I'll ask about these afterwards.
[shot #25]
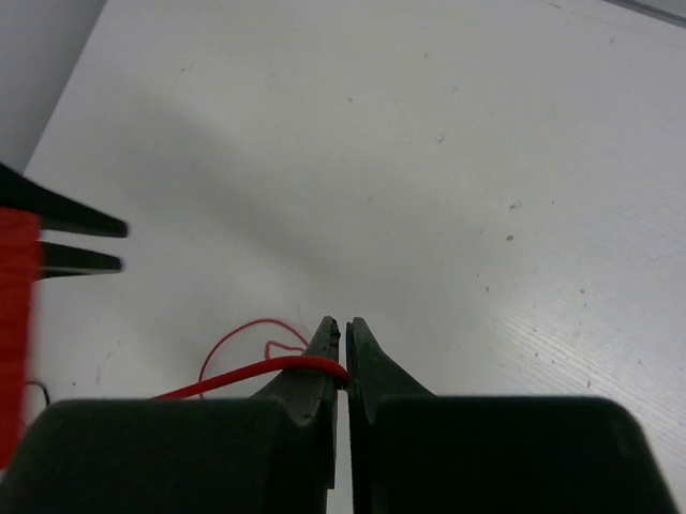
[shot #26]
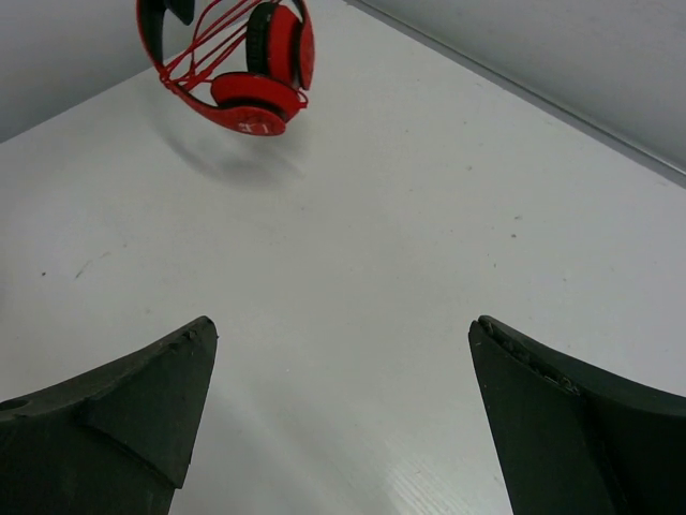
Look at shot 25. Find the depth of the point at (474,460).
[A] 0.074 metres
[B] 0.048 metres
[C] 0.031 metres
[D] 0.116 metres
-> [C]
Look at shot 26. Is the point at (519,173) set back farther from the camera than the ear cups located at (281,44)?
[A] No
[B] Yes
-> [B]
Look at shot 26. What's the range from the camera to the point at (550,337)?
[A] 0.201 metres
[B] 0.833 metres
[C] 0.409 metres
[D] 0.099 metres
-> [C]
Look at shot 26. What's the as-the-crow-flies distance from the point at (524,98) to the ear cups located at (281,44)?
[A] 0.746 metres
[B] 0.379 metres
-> [B]
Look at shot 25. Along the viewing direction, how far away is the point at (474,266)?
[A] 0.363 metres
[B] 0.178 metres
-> [A]
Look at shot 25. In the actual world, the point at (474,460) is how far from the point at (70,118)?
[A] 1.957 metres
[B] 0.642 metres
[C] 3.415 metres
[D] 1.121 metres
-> [B]
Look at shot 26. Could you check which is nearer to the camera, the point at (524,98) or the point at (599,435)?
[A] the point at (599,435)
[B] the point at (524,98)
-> [A]
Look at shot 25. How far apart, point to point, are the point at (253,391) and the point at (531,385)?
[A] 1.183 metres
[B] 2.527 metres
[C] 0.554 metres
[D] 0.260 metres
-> [D]
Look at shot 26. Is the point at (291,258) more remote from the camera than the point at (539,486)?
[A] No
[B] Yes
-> [B]
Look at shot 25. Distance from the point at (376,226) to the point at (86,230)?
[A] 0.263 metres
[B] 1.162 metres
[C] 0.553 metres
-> [A]
